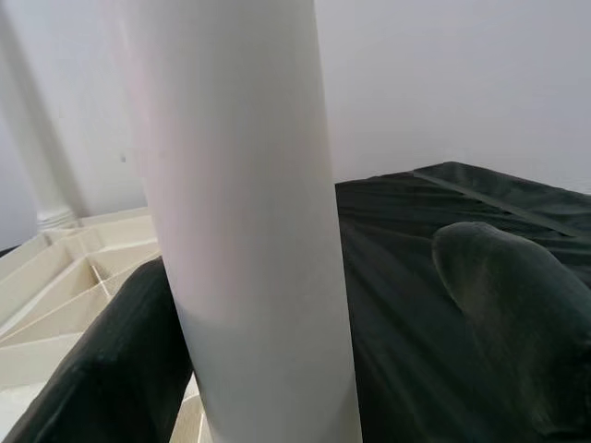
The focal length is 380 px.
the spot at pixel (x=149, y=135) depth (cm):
6.1
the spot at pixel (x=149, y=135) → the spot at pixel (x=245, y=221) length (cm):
2.1
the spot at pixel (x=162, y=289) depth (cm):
7.0
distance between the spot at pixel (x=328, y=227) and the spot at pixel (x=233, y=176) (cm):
2.2
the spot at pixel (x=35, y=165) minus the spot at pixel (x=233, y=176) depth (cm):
49.0
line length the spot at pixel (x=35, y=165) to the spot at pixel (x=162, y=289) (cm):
60.8
